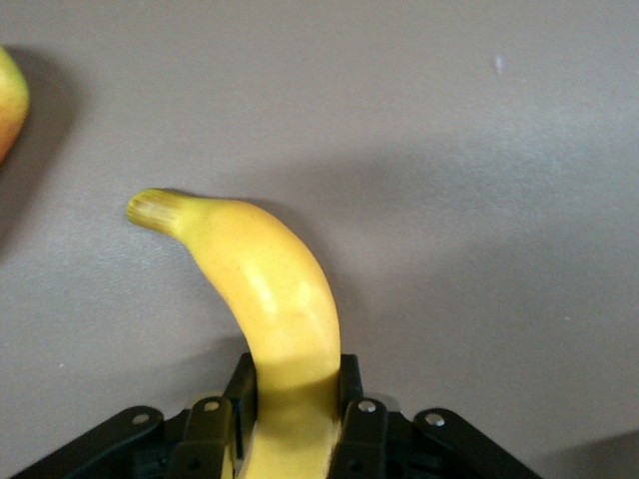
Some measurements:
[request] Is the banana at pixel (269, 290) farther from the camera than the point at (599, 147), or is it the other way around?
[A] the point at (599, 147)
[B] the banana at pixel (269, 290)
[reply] [A] the point at (599, 147)
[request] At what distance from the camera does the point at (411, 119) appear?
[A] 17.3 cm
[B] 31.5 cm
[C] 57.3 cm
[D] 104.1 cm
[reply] [A] 17.3 cm
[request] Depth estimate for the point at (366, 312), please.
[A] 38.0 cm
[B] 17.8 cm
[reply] [B] 17.8 cm
